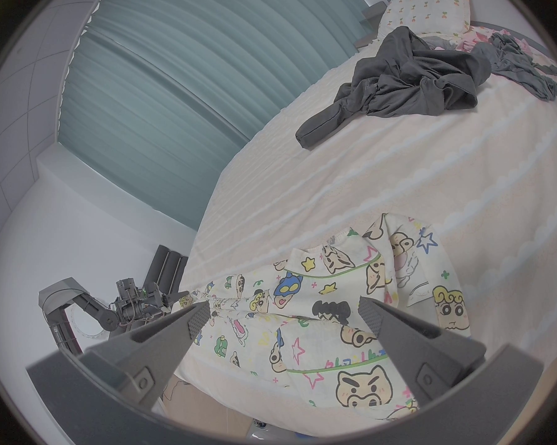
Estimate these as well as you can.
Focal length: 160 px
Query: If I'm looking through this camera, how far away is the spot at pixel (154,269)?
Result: Depth: 1.661m.
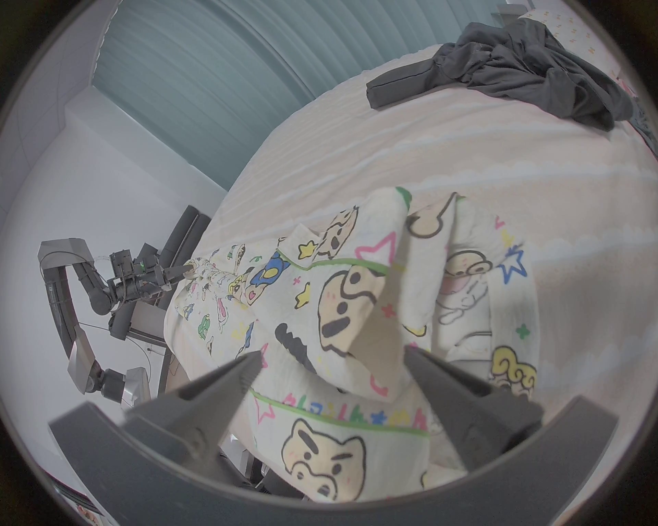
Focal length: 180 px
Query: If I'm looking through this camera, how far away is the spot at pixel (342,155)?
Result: Depth: 0.262m.
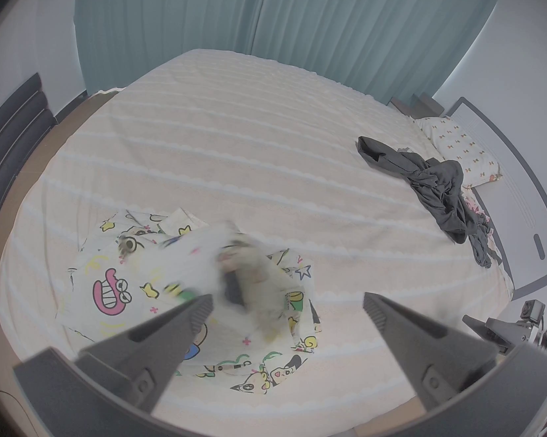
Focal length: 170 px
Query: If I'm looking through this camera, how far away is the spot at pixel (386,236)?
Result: Depth: 0.315m.
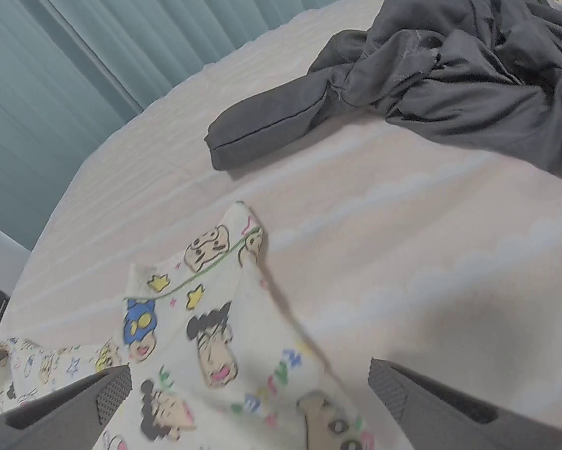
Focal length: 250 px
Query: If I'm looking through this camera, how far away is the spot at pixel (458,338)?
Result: Depth: 0.111m.
